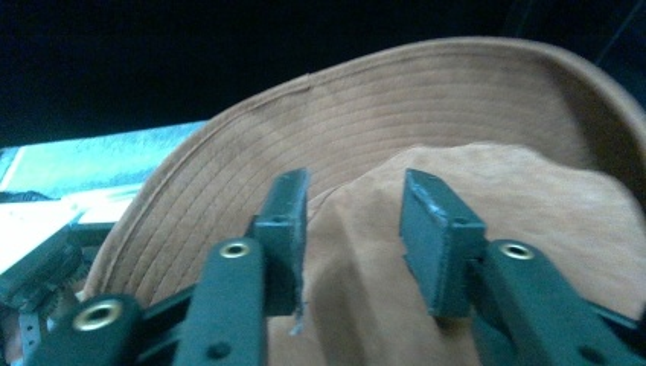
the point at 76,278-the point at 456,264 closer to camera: The point at 456,264.
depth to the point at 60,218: 226 mm.
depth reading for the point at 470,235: 77 mm.
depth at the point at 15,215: 210 mm.
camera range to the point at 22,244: 209 mm.
